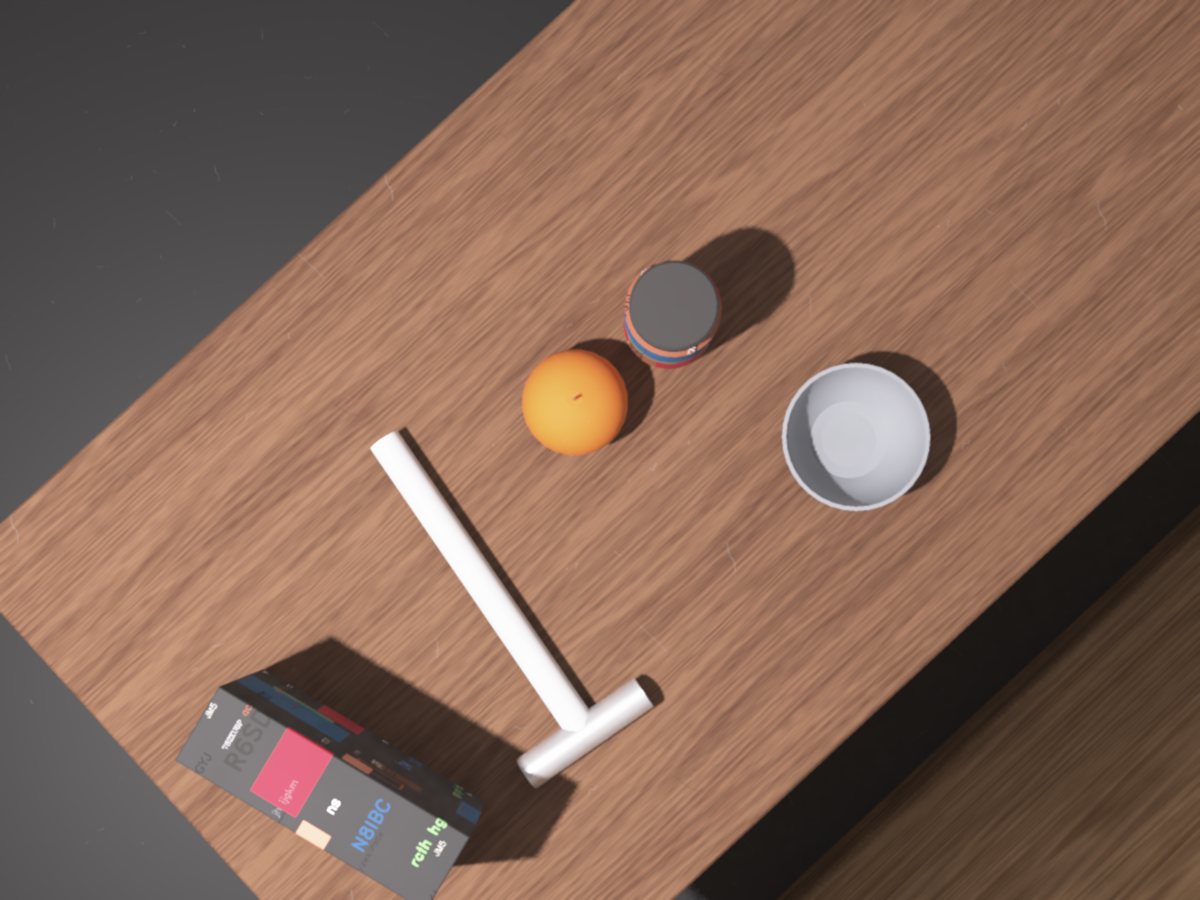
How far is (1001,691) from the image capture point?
2.280m

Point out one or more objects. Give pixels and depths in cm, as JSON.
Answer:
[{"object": "jar", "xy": [671, 314], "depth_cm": 134.5}, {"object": "box", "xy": [333, 783], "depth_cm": 128.8}]

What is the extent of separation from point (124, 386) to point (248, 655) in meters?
0.935

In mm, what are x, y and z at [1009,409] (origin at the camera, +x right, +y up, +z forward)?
(320, 32, 1468)

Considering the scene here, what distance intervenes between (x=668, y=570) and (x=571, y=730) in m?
0.145

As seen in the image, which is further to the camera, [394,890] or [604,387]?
[604,387]

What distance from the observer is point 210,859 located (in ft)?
7.497

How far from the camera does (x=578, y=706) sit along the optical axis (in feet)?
4.713

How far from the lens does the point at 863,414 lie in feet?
4.804

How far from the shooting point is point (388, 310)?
147.3cm

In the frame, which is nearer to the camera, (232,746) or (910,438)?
(232,746)

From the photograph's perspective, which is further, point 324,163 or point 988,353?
point 324,163

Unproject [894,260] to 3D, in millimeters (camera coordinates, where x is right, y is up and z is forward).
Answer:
(231, 149, 1474)

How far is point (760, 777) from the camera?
1456 millimetres

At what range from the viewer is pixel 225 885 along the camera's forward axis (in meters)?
2.283

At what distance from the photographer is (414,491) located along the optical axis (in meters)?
1.442

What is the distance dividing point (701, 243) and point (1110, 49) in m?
0.357

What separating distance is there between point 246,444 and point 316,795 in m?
0.313
